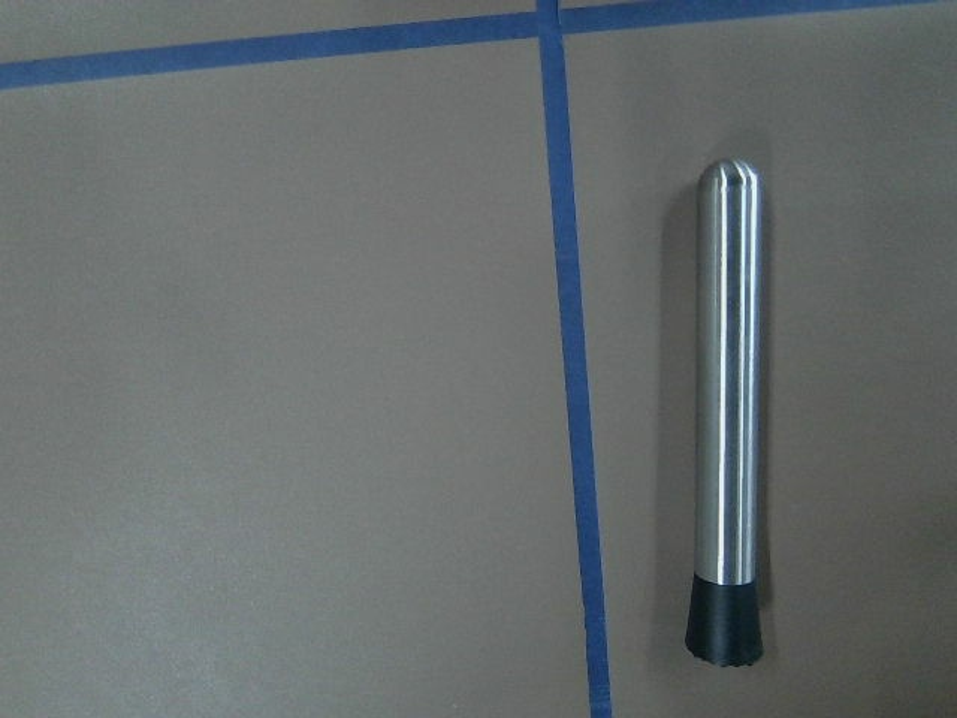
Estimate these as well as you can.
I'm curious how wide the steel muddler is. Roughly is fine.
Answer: Around 1 in across.
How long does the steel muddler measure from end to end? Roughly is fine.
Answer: Maybe 8 in.
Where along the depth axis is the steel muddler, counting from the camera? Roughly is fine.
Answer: 11 in.
